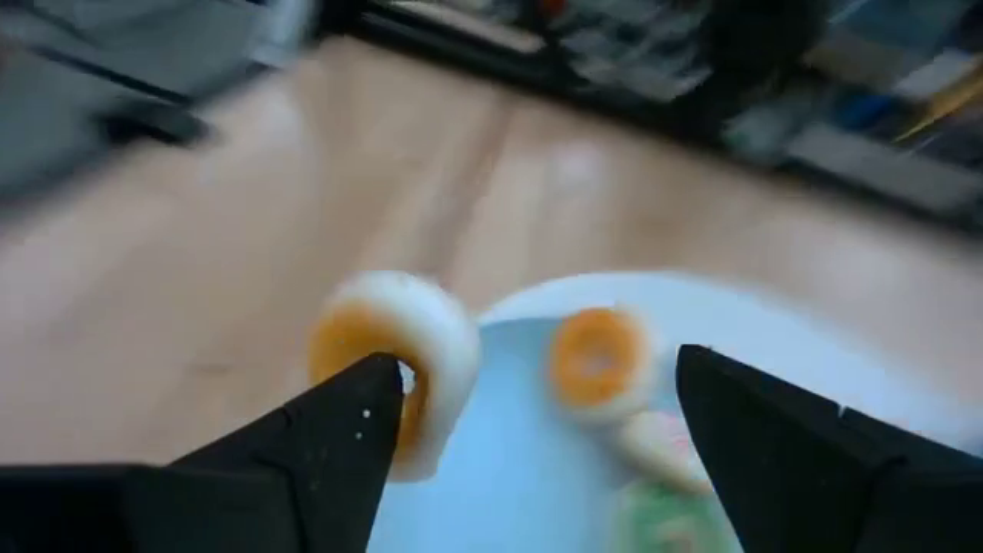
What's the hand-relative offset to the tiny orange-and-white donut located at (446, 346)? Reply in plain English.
From the current fingertip position, the tiny orange-and-white donut located at (446, 346) is reached by moving 2.1 centimetres to the left, 0.4 centimetres up and 0.1 centimetres forward.
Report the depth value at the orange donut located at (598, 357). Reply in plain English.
The z-distance from the camera to the orange donut located at (598, 357) is 20.2 centimetres.
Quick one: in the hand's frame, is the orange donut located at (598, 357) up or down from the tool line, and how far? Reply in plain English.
For the arm to point straight at the orange donut located at (598, 357), its up/down shift in the gripper's frame is 4.5 centimetres down.
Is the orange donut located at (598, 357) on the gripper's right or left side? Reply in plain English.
To grasp the orange donut located at (598, 357), the jaws have to slide right.
